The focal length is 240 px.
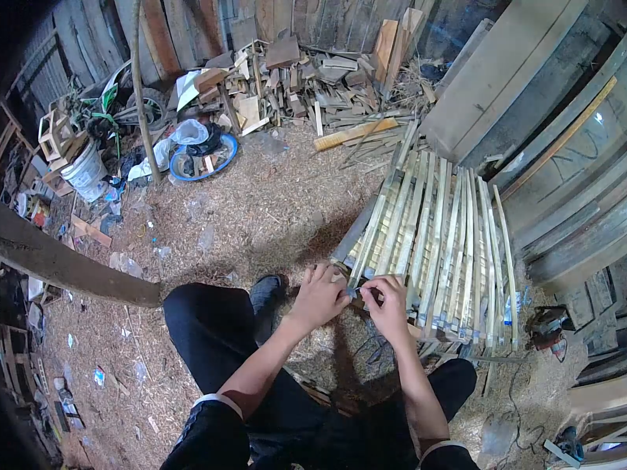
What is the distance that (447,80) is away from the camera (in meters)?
1.06

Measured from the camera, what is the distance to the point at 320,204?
1017 mm

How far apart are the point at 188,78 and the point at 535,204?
2.06 meters

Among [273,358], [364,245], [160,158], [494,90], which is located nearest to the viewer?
[273,358]

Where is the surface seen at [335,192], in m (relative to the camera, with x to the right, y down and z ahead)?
(0.094, -0.184, 1.044)

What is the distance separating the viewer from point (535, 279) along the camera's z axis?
2.566ft

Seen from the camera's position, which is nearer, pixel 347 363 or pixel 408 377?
pixel 408 377

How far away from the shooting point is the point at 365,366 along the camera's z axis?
0.73 metres

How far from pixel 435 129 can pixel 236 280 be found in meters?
1.23

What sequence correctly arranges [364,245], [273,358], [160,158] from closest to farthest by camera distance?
[273,358], [364,245], [160,158]

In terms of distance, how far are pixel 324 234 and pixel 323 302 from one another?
1.844 feet

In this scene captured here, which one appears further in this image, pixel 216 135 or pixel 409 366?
pixel 216 135

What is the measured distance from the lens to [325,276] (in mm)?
465

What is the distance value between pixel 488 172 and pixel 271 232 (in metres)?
1.05

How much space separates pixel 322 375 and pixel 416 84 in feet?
5.40

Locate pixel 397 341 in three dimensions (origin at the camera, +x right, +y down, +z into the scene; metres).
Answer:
(0.148, 0.193, 0.386)

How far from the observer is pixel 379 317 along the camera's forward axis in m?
0.42

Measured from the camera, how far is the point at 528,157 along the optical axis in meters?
0.71

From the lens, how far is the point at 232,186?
1125 mm

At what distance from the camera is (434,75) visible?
1119 mm

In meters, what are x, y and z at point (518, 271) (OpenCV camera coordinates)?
(0.961, 0.167, 0.825)

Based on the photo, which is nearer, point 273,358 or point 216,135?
point 273,358

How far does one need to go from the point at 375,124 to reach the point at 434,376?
1.20m
